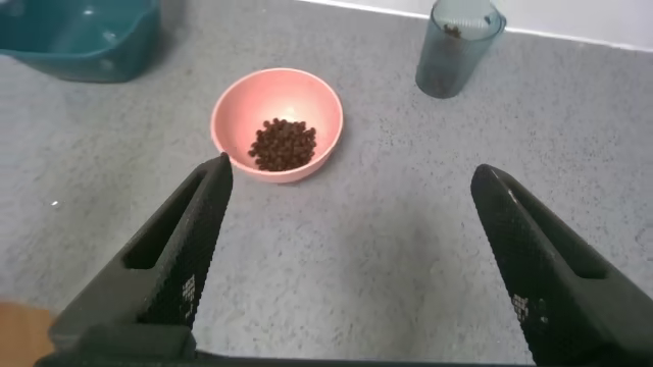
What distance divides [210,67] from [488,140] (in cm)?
41.9

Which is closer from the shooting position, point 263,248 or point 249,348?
point 249,348

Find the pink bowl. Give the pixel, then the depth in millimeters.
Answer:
[275, 97], 430 millimeters

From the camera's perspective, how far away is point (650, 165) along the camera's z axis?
427mm

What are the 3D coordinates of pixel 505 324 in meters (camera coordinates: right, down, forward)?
(0.189, 0.143, 0.342)

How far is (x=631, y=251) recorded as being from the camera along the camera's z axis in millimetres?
376

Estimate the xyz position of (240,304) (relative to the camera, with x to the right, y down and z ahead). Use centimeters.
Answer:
(-8.9, 12.5, 35.2)

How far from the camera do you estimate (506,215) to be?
4.02 inches

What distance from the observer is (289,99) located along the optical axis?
1.414 feet

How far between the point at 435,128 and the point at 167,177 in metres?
0.360

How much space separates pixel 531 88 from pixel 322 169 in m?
0.339

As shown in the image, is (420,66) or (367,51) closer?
(420,66)

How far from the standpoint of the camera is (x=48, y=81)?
498 mm

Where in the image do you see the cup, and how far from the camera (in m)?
(456, 46), 0.392 m

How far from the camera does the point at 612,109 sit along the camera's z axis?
0.469 meters

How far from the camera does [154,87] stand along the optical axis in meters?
0.491

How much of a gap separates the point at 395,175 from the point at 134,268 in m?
0.372

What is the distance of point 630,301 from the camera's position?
71 mm

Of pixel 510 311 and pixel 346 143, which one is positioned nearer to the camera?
pixel 510 311

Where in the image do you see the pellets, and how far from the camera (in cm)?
(284, 145), 42.4 cm
